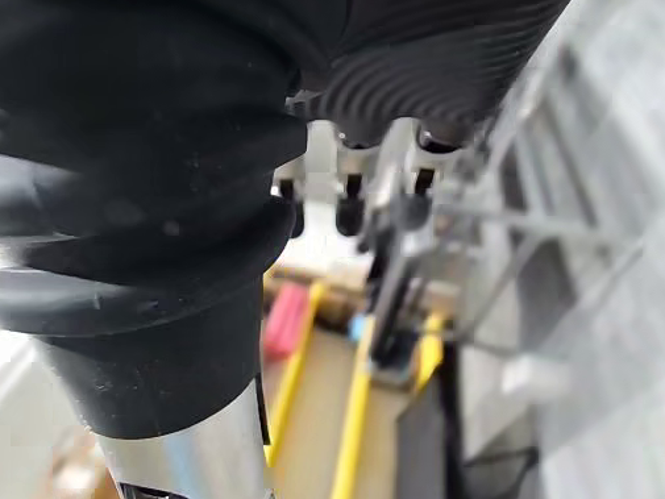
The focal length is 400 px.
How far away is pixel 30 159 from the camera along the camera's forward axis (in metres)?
0.041

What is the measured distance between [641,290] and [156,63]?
4.484 ft

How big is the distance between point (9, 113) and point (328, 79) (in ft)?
0.144

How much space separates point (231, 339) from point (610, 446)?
4.394 ft

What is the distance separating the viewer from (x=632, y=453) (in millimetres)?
1001

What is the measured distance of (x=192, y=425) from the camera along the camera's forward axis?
0.071m

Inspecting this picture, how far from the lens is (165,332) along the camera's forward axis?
0.061 metres

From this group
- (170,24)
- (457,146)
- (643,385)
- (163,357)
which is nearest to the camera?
(170,24)

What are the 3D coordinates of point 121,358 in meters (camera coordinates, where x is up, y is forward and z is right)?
(-0.018, 0.061, -0.034)

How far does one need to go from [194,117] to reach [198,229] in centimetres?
1.5

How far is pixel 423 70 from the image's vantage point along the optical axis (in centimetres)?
6.7

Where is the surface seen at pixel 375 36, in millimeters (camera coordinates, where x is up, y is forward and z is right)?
(29, 58, 6)

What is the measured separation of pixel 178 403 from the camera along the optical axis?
0.068 m

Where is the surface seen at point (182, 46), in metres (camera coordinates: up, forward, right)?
(0.021, 0.041, -0.016)

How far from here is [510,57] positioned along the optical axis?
0.067 m

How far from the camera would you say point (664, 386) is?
96.5cm

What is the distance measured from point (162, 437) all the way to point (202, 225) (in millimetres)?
43

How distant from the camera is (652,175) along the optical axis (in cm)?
119.6

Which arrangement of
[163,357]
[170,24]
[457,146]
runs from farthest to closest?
[457,146]
[163,357]
[170,24]

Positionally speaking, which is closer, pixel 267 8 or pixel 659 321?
pixel 267 8

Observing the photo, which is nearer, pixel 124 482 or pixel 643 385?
pixel 124 482

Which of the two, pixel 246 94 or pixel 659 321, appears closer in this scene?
pixel 246 94
